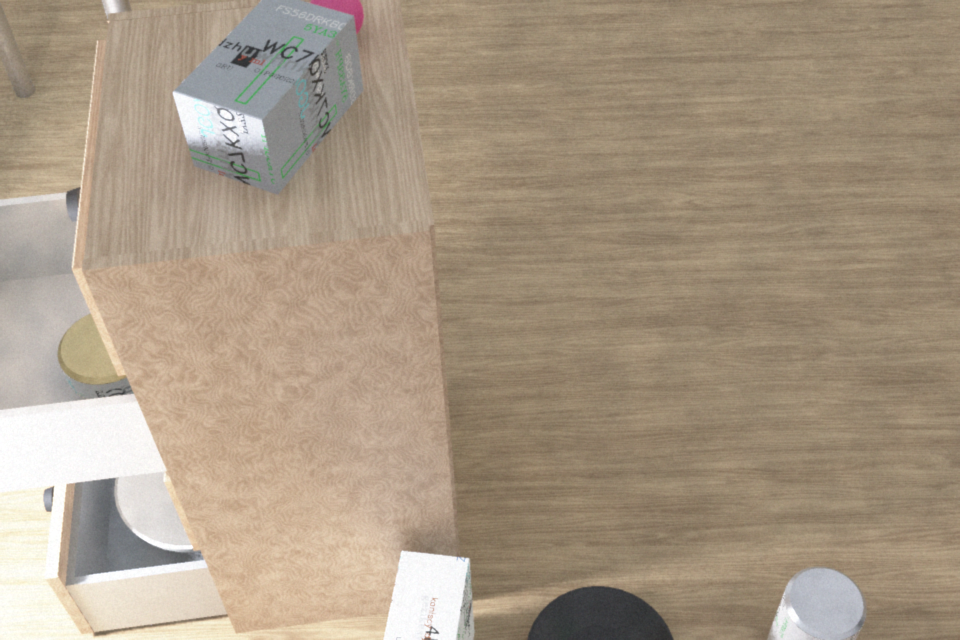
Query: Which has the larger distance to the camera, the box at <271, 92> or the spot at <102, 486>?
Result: spot at <102, 486>
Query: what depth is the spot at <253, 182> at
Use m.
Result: 0.83
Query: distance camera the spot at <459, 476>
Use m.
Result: 1.32
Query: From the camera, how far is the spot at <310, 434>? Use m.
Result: 0.96
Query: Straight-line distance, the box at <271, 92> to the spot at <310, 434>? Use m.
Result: 0.30
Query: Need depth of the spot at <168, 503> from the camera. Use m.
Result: 1.29
